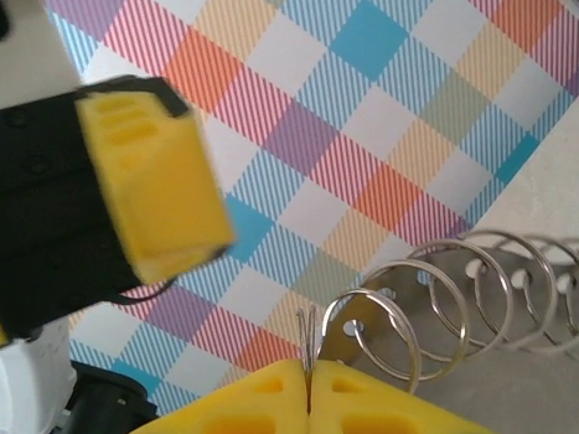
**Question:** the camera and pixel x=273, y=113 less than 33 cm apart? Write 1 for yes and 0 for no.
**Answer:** 0

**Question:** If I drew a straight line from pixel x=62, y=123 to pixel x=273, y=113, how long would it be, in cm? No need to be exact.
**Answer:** 58

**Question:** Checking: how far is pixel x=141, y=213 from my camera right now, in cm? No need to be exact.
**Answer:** 10

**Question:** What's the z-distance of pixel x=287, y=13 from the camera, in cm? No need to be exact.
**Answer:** 67

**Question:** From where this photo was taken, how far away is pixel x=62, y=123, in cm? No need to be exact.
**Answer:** 15

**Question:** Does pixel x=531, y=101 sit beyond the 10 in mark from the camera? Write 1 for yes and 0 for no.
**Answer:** 1

